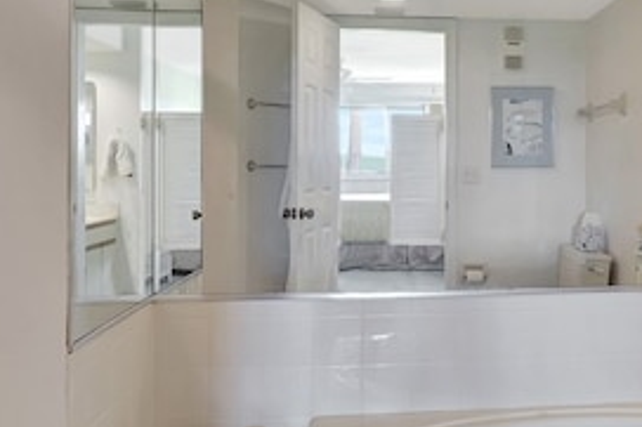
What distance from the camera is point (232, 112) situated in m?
2.27

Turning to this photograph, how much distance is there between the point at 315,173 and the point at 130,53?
676 mm

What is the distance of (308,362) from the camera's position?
195 cm

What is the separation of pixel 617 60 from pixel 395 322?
1307 millimetres

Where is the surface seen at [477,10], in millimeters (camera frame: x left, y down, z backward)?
(-562, -729, -2336)

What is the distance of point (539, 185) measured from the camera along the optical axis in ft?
7.65

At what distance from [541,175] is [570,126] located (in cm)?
21

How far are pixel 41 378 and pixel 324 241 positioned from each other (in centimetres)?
92

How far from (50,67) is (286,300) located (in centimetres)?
84

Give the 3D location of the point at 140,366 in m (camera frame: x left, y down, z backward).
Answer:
(0.44, 0.39, -1.91)

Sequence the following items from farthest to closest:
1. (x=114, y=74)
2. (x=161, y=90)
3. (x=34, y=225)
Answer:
1. (x=161, y=90)
2. (x=114, y=74)
3. (x=34, y=225)

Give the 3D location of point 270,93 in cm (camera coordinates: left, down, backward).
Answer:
(15, -39, -227)

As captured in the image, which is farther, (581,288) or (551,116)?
(551,116)

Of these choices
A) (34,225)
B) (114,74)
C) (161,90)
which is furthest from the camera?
(161,90)

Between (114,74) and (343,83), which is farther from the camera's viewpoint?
(343,83)

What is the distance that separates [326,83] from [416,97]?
308 mm

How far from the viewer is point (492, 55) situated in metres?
2.33

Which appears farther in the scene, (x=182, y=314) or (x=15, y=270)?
(x=182, y=314)

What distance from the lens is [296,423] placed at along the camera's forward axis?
1.95 meters

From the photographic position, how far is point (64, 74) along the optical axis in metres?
1.49

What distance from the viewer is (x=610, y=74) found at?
91.9 inches

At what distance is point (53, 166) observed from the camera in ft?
4.88

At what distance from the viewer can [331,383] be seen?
1.94 metres
